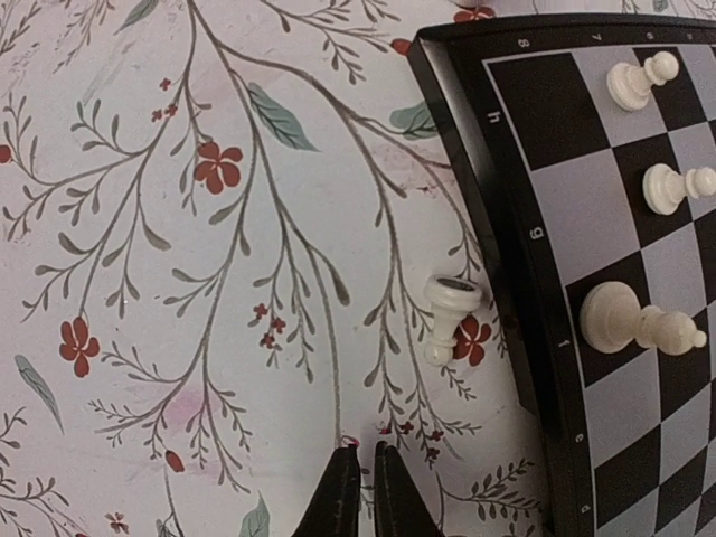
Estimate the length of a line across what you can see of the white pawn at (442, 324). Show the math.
Actual span: about 2.6 cm
Edge pixels: (429, 364), (458, 279)
Span in pixels = sqrt((458 - 429)^2 + (364 - 279)^2) = 90 px
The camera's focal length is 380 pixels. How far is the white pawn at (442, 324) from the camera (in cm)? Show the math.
Depth = focal length * actual span / span in pixels = 380 * 2.6 / 90 = 11.0 cm
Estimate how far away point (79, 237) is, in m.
0.10
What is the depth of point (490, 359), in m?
0.11
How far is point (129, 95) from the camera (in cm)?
9.7
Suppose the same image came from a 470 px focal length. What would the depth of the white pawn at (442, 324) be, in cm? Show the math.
Depth = focal length * actual span / span in pixels = 470 * 2.6 / 90 = 13.6 cm
